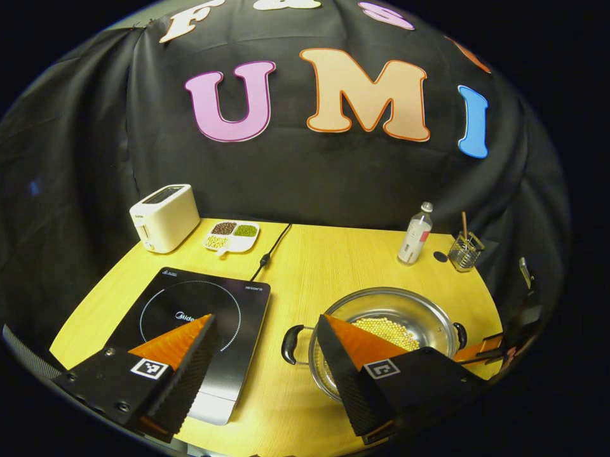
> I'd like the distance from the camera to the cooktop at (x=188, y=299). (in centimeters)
29.9 centimeters
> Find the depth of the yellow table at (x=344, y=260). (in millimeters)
507 millimeters
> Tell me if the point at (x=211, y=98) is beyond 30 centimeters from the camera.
yes
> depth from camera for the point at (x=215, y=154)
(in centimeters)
52.8 centimeters
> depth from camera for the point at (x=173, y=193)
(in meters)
0.491 meters
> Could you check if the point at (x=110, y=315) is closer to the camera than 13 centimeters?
no
